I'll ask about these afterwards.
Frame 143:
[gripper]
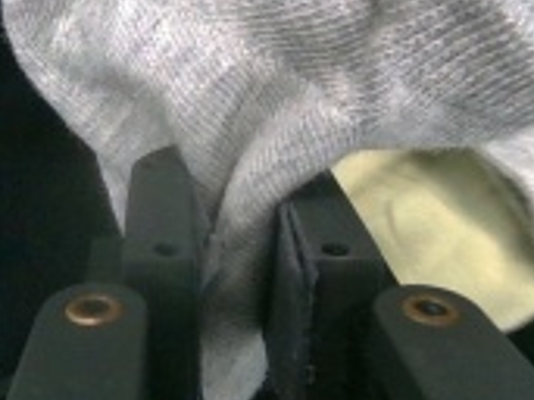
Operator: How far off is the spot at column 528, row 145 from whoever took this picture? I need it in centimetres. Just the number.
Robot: 14.3
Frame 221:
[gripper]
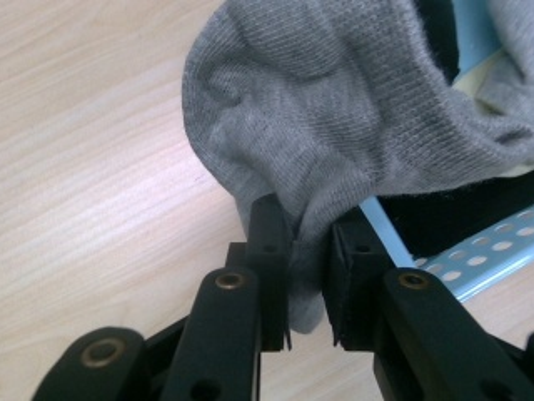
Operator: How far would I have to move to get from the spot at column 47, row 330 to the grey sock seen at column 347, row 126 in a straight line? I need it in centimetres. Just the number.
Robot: 23.3
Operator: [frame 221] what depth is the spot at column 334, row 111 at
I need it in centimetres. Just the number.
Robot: 8.6
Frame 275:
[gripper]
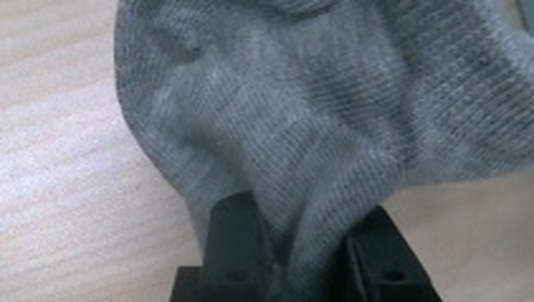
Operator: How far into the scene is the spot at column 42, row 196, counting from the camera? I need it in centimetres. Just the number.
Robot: 14.4
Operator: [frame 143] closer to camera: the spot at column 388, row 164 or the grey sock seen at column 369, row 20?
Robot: grey sock seen at column 369, row 20
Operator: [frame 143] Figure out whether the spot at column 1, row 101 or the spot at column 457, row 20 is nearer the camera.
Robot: spot at column 457, row 20
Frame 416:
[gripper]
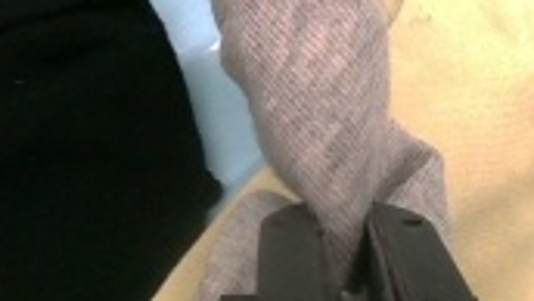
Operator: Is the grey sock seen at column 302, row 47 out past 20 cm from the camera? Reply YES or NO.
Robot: NO
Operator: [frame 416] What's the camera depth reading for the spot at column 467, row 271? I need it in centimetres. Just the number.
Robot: 17.0
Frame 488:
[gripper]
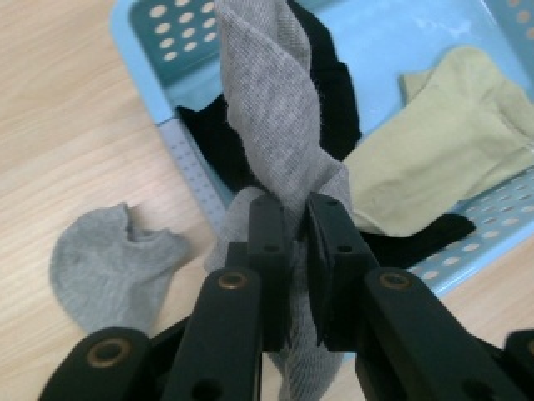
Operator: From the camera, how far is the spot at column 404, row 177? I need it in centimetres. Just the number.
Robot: 26.9
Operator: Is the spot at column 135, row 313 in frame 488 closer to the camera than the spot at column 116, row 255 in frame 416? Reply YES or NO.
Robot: NO
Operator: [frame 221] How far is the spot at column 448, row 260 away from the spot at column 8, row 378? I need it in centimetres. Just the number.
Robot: 27.1
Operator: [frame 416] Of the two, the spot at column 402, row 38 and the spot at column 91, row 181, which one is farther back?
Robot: spot at column 402, row 38
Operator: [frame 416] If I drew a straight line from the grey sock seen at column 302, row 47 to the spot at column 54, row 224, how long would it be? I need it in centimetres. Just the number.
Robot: 8.2
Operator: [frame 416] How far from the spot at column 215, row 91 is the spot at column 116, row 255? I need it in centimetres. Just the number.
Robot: 5.1
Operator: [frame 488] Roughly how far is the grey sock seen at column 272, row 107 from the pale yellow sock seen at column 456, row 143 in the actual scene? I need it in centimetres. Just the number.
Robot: 23.3
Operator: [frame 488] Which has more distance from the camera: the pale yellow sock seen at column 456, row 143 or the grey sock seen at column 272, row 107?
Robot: pale yellow sock
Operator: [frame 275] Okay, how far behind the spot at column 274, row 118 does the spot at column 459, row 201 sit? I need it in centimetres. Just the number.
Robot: 6.6
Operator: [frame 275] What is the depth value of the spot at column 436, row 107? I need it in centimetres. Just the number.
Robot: 8.1
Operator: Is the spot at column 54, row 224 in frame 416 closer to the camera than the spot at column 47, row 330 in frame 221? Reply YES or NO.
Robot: YES
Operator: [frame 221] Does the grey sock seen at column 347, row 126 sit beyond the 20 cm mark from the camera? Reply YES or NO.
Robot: NO
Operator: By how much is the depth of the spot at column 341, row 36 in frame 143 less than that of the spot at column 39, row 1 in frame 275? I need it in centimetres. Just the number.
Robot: 7.2
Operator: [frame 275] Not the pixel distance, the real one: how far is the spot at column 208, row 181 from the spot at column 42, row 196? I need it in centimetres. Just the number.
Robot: 5.9
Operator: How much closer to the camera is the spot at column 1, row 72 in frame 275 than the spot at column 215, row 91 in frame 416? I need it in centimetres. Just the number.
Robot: 3.2
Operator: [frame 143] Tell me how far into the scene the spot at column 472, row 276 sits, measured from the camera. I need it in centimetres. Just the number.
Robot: 15.3
